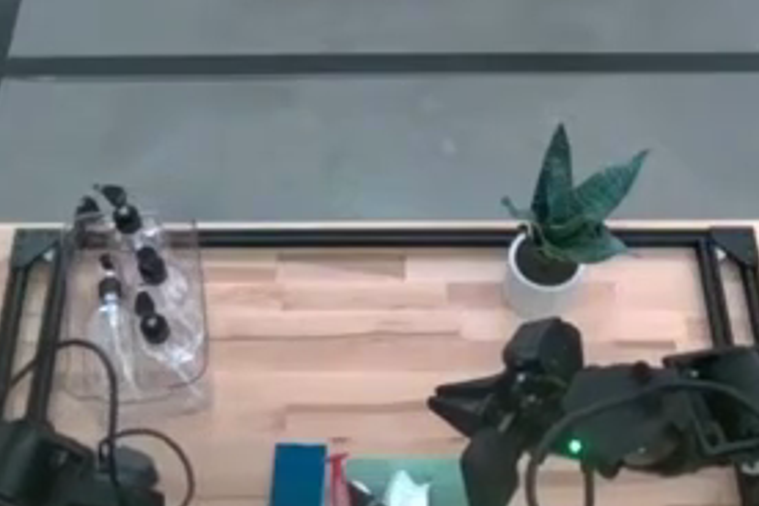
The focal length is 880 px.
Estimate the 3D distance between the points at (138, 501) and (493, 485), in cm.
34.6
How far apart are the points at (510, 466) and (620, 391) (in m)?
0.113
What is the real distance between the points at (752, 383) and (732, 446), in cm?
4.8
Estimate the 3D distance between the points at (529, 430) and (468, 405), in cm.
5.6
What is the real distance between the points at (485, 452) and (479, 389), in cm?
10.8
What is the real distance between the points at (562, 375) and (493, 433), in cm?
6.6
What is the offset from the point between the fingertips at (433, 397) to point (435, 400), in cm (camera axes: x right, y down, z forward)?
0.1, 0.2, -1.5
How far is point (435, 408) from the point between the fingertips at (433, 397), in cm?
1.5
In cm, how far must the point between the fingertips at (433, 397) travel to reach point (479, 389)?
4.2
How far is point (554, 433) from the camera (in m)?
0.659
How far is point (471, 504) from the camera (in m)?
0.651
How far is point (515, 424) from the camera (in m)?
0.678
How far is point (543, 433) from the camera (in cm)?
66.4
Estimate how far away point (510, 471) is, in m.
0.645
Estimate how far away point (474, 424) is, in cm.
70.8
